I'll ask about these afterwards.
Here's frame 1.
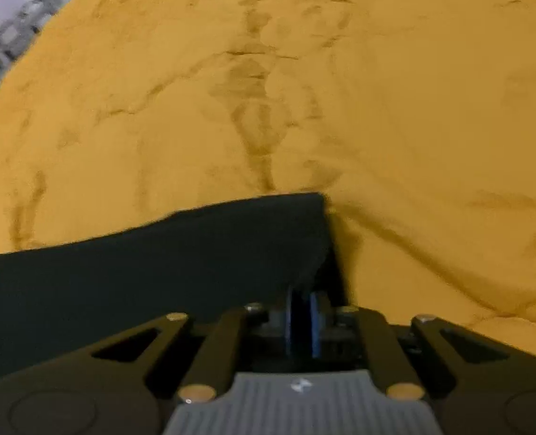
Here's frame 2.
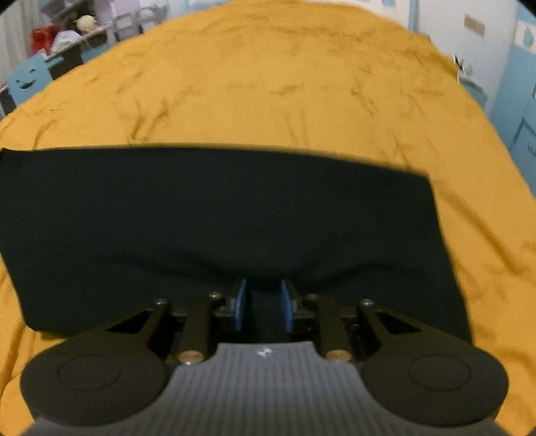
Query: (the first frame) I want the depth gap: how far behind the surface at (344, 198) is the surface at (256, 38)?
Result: The surface at (256, 38) is farther by 162 mm.
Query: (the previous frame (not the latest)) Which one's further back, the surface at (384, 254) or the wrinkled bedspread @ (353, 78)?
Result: the wrinkled bedspread @ (353, 78)
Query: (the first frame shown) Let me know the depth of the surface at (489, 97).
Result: Around 209 mm.
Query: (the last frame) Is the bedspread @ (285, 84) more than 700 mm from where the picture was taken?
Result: no
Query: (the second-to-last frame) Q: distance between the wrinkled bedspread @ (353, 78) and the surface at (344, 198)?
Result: Straight line: 125 mm.
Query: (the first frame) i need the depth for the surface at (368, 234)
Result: It's 194 mm away.
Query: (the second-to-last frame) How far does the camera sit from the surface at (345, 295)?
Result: Approximately 174 mm.
